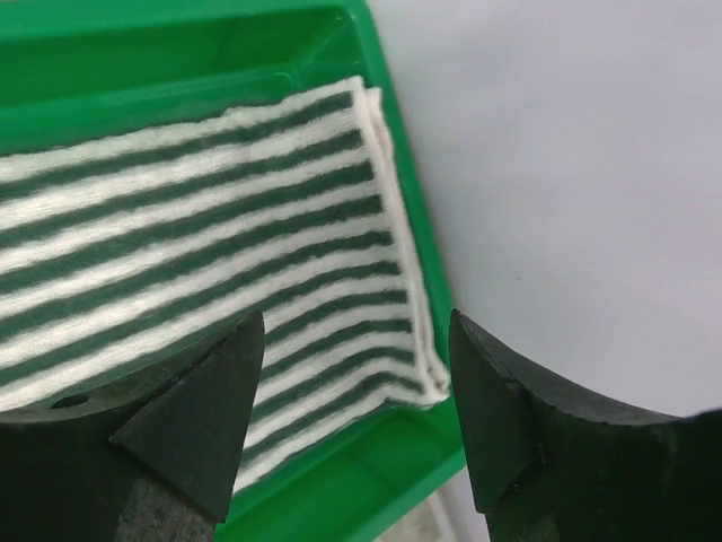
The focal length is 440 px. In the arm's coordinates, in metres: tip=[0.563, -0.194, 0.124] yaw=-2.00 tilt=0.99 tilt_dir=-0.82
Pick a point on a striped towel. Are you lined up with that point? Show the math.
Striped towel: pixel (143, 237)
Where the gripper would land if lowered vertically: (278, 306)
Gap right in the picture: about -0.060 m
Gap up in the picture: about 0.032 m
Picture right, in the arm's axes = (cos(yaw), sin(yaw)) = (cos(-2.00), sin(-2.00)) = (-0.416, -0.909)
Picture up, in the arm's axes = (-sin(yaw), cos(yaw)) = (0.909, -0.416)
Move = gap right * picture right + gap up * picture up = -0.060 * (-0.416, -0.909) + 0.032 * (0.909, -0.416) = (0.054, 0.041) m
Target = tip + move = (0.563, -0.194) + (0.054, 0.041) = (0.617, -0.153) m
Length of the move = sqrt(0.054^2 + 0.041^2) = 0.068 m
Lined up (within 0.02 m)? 0.068 >= 0.02, so no
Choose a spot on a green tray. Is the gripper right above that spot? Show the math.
Green tray: pixel (91, 68)
Where the gripper would land if lowered vertically: (278, 306)
Gap right in the picture: about -0.078 m
Gap up in the picture: about 0.094 m
Picture right, in the arm's axes = (cos(yaw), sin(yaw)) = (cos(-2.00), sin(-2.00)) = (-0.416, -0.909)
Picture up, in the arm's axes = (-sin(yaw), cos(yaw)) = (0.909, -0.416)
Move = gap right * picture right + gap up * picture up = -0.078 * (-0.416, -0.909) + 0.094 * (0.909, -0.416) = (0.118, 0.032) m
Target = tip + move = (0.563, -0.194) + (0.118, 0.032) = (0.681, -0.162) m
Length of the move = sqrt(0.118^2 + 0.032^2) = 0.122 m
Lined up (within 0.02 m)? 0.122 >= 0.02, so no
